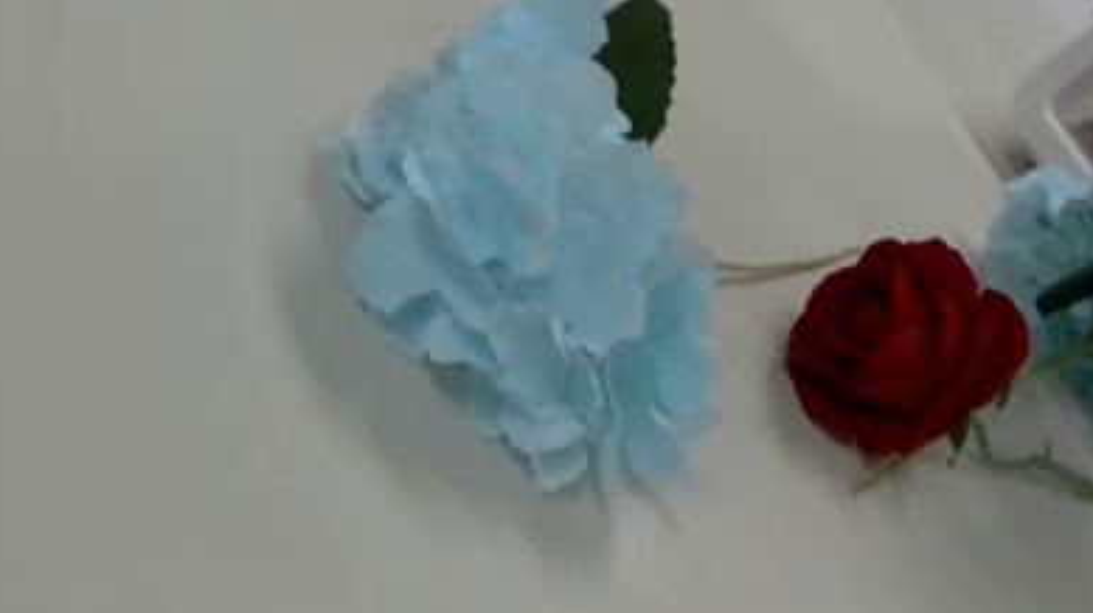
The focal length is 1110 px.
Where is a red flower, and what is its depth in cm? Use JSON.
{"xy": [883, 352], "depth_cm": 41.5}
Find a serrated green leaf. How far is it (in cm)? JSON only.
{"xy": [639, 52], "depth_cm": 36.9}
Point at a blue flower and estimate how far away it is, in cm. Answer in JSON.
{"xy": [509, 215], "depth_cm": 31.7}
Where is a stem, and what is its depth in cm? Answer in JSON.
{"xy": [1046, 465], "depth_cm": 53.4}
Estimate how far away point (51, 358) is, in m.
0.285
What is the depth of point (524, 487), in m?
0.351
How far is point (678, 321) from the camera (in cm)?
31.8
